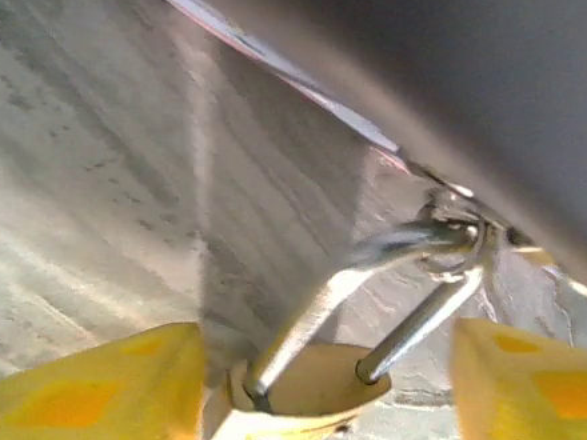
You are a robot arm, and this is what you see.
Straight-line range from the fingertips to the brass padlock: 12mm.
